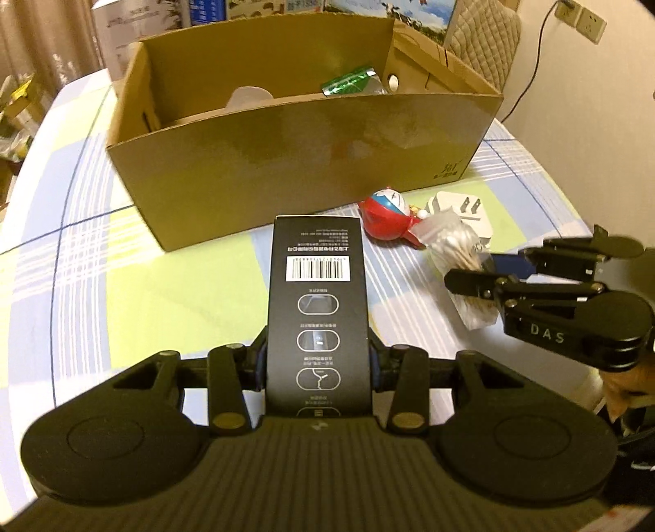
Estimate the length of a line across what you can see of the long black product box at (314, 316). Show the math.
Actual size ≈ 4.0 cm
Edge pixels: (268, 316), (367, 316)
Size in the image = 367 − 268 = 99 px
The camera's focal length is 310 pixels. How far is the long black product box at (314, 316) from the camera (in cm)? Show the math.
Depth = focal length × actual size ÷ size in the image = 310 × 4.0 ÷ 99 = 12.5 cm
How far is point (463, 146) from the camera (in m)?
0.274
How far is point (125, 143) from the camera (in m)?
0.146
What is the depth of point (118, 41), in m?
0.284
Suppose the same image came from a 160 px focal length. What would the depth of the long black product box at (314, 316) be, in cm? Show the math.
Depth = focal length × actual size ÷ size in the image = 160 × 4.0 ÷ 99 = 6.5 cm
